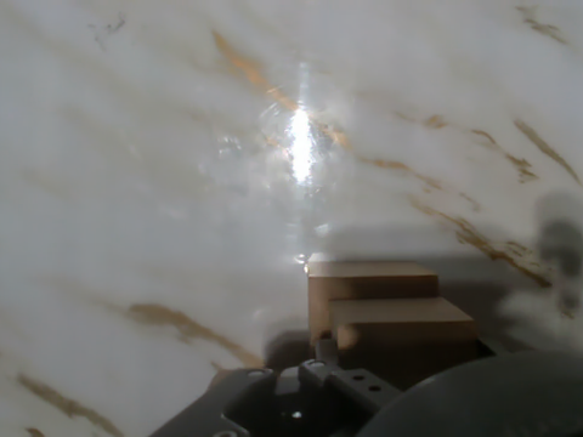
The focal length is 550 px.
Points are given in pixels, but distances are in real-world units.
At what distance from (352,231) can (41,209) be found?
173 mm

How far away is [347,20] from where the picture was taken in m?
0.301

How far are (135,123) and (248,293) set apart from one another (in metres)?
0.113

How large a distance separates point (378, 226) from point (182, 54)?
5.65 inches

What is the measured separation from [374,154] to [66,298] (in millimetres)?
189

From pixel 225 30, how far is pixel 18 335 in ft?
0.671

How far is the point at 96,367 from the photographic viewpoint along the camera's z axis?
312mm

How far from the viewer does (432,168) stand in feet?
0.989

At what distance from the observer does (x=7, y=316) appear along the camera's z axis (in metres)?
0.313

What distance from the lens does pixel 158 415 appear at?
312 mm

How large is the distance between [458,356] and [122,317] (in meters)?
0.199

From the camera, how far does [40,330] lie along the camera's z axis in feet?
1.025

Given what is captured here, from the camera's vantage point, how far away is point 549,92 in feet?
0.977

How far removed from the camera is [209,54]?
30.4cm

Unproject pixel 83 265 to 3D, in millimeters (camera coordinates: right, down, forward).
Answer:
(-116, 26, 310)

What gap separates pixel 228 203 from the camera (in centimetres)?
30.6

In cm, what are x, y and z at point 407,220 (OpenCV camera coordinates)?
(6.4, 0.1, 30.3)

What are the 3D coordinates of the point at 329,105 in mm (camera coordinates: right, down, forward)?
(21, -63, 302)
